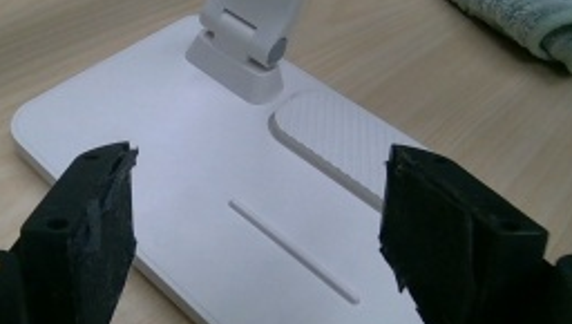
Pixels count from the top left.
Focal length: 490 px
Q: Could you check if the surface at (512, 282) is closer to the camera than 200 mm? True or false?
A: true
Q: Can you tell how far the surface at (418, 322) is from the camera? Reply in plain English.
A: In this image, the depth of the surface at (418, 322) is roughly 169 mm.
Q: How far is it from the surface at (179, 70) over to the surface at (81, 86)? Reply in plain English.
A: Straight-line distance, the surface at (179, 70) to the surface at (81, 86): 44 mm.
